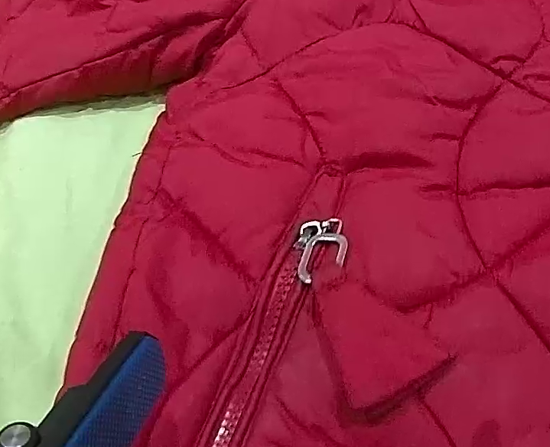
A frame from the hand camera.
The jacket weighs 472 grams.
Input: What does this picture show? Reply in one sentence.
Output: A red quilted jacket with a metal zipper lies on a pale green surface, with a blue and black gripper finger at the lower left.
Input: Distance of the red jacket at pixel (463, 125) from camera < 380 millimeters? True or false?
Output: True.
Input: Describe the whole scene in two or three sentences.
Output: A red padded garment with curved stitching fills most of the view, laid over a light green surface. A silver zipper pull sits near the middle, at the top of a zipper that runs down to the lower left, with a loose flap of red fabric beside it. A blue and black gripper finger reaches in from the bottom left corner.
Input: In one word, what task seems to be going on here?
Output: Unzipping
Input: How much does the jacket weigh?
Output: 472 grams
